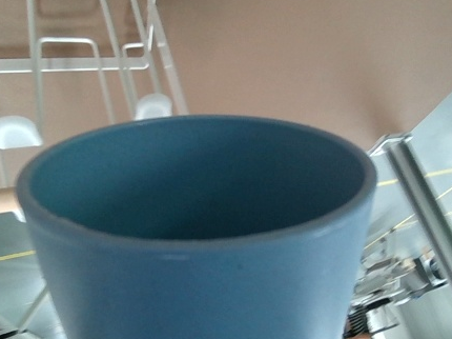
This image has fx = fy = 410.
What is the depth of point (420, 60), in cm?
54.4
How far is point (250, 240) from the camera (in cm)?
6.7
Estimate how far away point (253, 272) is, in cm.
6.8
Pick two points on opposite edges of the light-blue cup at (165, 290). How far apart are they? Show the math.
Physical span ~ 6.3 cm
Edge pixels: (49, 290), (352, 290)
Apparent span = 352 - 49 = 303 px
